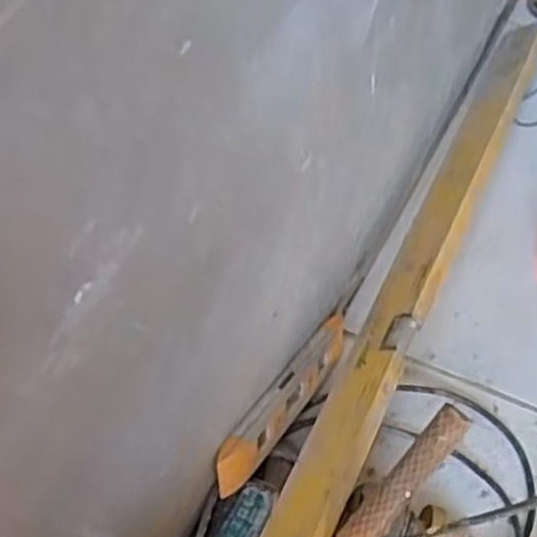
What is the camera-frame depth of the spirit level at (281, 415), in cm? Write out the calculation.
Edge pixels: (343, 330), (216, 484)
True size across the view ~ 17.3 cm
Apparent size = sqrt((343 - 216)**2 + (484 - 330)**2) = 200 px
Focal length ~ 770 px
Distance from the camera = focal length * true size / apparent size = 770 * 17.3 / 200 = 66.6 cm
